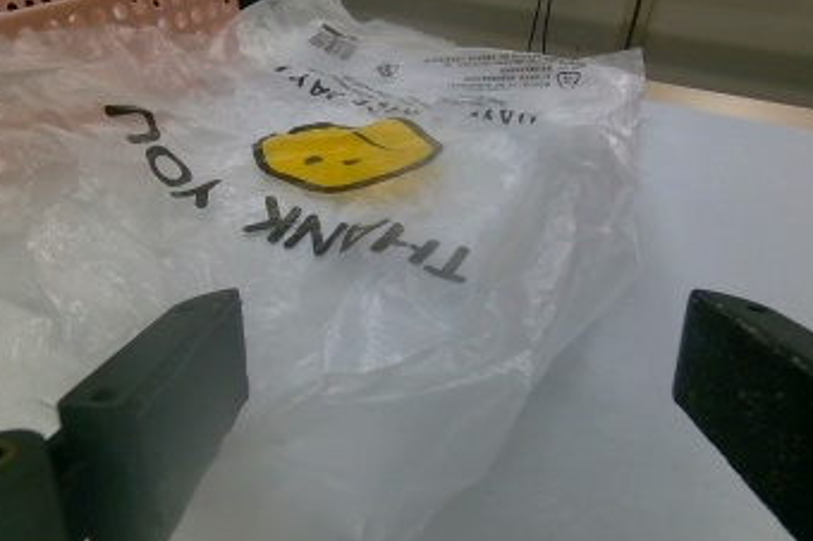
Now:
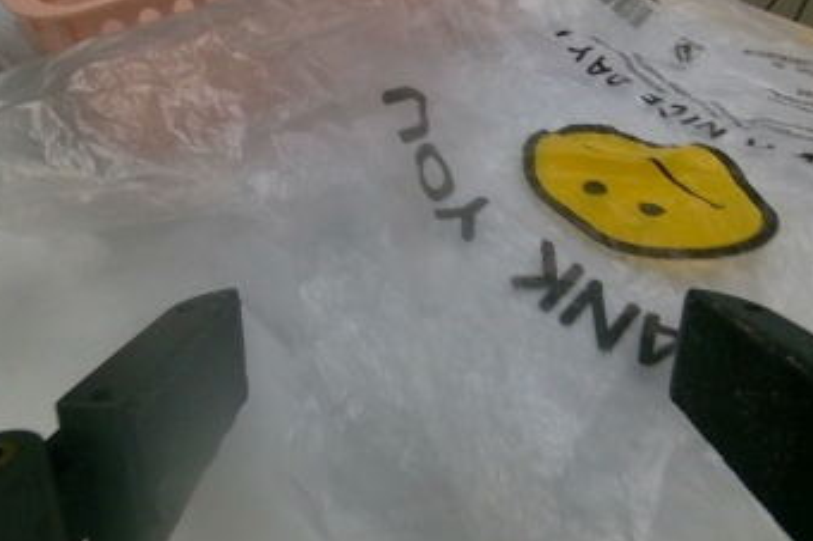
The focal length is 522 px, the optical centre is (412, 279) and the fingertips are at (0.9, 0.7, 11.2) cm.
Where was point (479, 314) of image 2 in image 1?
[214, 254]
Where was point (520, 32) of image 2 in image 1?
[250, 74]
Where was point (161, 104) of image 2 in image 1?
out of view
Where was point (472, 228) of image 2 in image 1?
[205, 199]
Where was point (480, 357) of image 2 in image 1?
[216, 282]
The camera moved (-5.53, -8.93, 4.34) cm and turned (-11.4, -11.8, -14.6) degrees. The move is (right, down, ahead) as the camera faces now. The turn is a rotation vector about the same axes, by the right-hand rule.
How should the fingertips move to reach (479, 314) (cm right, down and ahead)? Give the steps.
Match in image 1: (214, 254)
Lens distortion: small
With the camera's turn undone = (214, 254) rotated by (11.4, 11.8, 14.6) degrees = (349, 117)
Shift in y = 117 − 314 = -197 px
Pixels from centre = 117 − 279 = -162 px
Depth = (focal length × move down − pixels from centre × move ahead) ÷ shift = (522 × (-8.93) − (-162) × 4.34) ÷ (-197) = (-4661.46 − (-703.08)) ÷ (-197) = -3958.38 ÷ (-197) = 20.1 cm
Right of the camera = (x − centre x) × depth ÷ focal length = (479 − 412) × 20.1 ÷ 522 = 2.6 cm
Down from the camera = (y − centre y) × depth ÷ focal length = (314 − 279) × 20.1 ÷ 522 = 1.3 cm
From the fingertips = (right, down, depth) − fingertips = (2.6, 1.3, 20.1) − (0.9, 0.7, 11.2) = (1.7, 0.6, 8.9) cm
Between the fingers? no
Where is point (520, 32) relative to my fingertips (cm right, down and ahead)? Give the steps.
Match in image 1: (250, 74)
Lens distortion: small
With the camera's turn undone = (250, 74) rotated by (11.4, 11.8, 14.6) degrees = (424, -72)
Shift in y = -72 − 32 = -104 px
Pixels from centre = -72 − 279 = -351 px
Depth = (focal length × move down − pixels from centre × move ahead) ÷ shift = (522 × (-8.93) − (-351) × 4.34) ÷ (-104) = (-4661.46 − (-1523.34)) ÷ (-104) = -3138.12 ÷ (-104) = 30.2 cm
Right of the camera = (x − centre x) × depth ÷ focal length = (520 − 412) × 30.2 ÷ 522 = 6.2 cm
Down from the camera = (y − centre y) × depth ÷ focal length = (32 − 279) × 30.2 ÷ 522 = -14.3 cm
From the fingertips = (right, down, depth) − fingertips = (6.2, -14.3, 30.2) − (0.9, 0.7, 11.2) = (5.3, -15.0, 19.0) cm
Between the fingers? no
